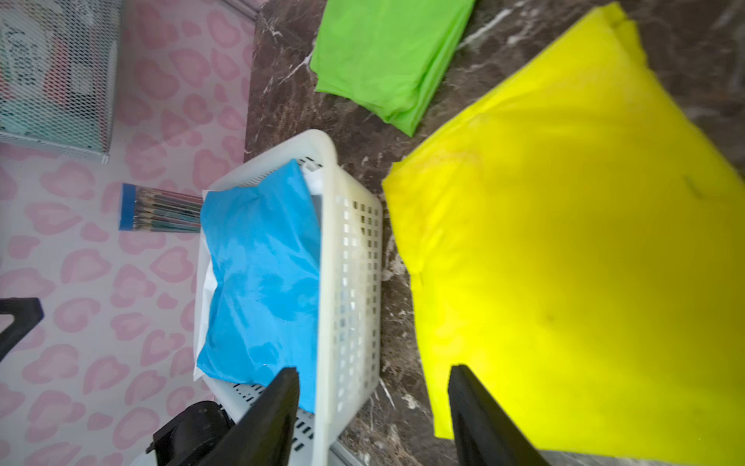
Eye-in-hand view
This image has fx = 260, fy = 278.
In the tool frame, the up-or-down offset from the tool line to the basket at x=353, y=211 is 0.001 m up.
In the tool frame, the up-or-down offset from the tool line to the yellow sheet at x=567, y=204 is 0.034 m up.
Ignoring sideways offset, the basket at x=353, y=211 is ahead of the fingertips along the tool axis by 0.153 m.
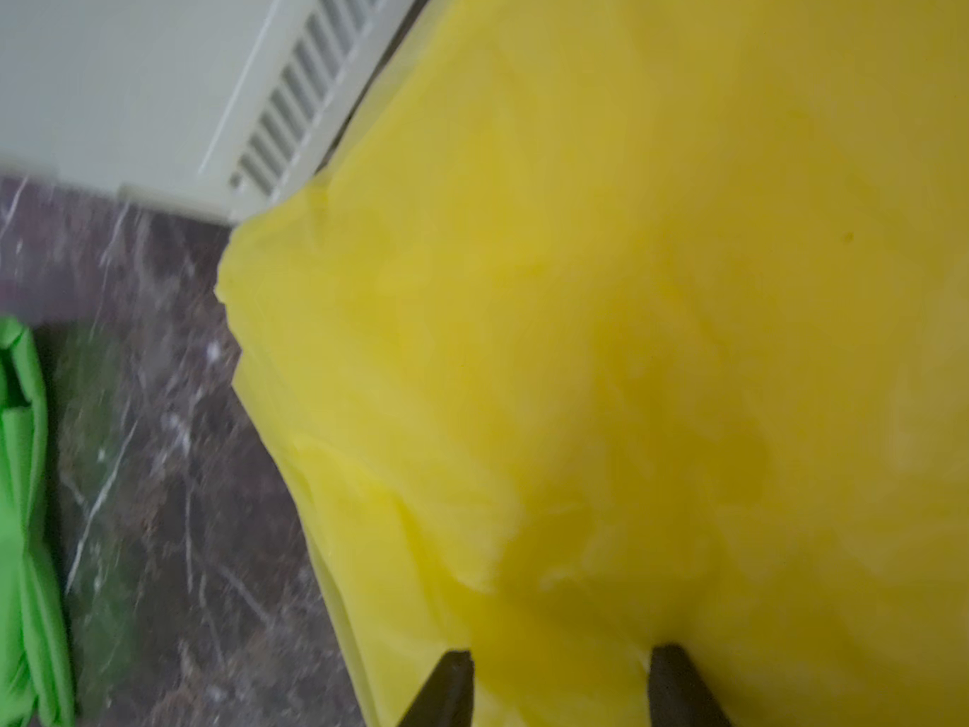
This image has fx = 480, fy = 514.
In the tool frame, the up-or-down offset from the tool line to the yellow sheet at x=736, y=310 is 0.064 m up.
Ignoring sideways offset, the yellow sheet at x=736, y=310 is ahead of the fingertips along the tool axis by 0.022 m.
